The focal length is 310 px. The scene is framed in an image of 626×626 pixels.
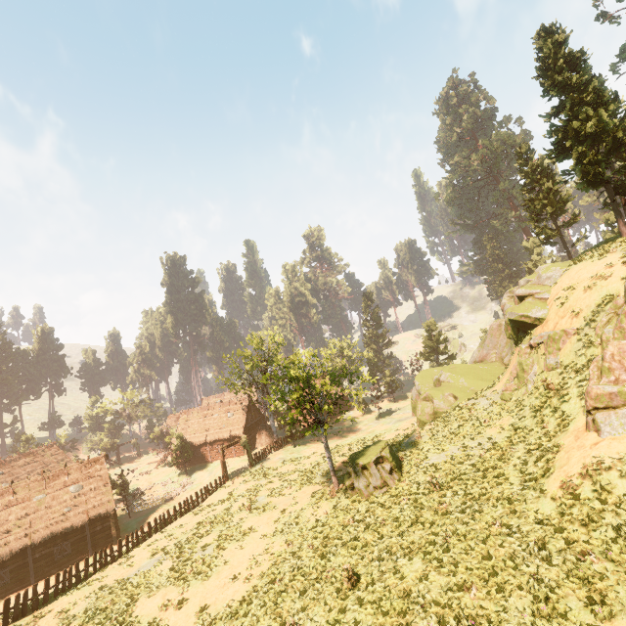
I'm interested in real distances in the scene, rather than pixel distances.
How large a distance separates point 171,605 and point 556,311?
93.1 feet

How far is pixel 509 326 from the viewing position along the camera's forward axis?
2689 cm

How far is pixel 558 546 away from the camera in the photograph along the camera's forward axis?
33.7 feet

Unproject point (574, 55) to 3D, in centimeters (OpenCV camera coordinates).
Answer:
(1799, -1772, 2152)

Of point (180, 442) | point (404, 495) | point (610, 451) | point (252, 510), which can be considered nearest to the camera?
point (610, 451)

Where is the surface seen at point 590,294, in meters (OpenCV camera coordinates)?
(16.07, -1.05, 18.14)

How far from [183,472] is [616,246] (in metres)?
54.3

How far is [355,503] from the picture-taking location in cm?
1958

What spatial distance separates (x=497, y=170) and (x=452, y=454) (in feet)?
230

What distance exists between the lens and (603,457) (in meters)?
11.6

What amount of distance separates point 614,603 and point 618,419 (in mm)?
6771

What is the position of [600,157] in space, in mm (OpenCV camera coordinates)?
(19089, -10309, 20812)

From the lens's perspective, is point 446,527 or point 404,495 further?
point 404,495

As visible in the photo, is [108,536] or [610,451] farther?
[108,536]

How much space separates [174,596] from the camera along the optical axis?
1759 cm

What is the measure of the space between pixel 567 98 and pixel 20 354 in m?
111

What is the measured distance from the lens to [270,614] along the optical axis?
537 inches

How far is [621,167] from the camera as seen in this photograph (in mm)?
21141

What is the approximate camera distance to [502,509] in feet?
43.2

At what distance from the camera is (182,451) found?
46.9 meters

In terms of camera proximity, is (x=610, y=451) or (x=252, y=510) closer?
(x=610, y=451)

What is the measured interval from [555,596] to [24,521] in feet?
127

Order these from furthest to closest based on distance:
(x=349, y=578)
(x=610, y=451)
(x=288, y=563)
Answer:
1. (x=288, y=563)
2. (x=349, y=578)
3. (x=610, y=451)
